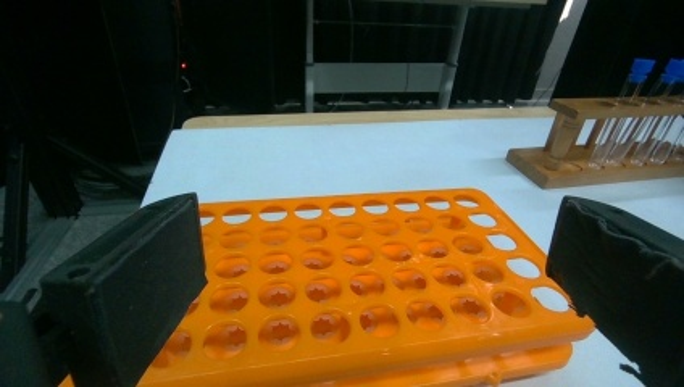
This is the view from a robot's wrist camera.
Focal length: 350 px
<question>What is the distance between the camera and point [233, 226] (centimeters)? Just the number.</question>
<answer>21.1</answer>
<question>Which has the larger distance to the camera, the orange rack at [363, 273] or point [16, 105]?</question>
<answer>point [16, 105]</answer>
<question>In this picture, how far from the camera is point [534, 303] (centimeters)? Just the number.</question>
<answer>17.3</answer>
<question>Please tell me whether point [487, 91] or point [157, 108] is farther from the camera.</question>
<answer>point [487, 91]</answer>
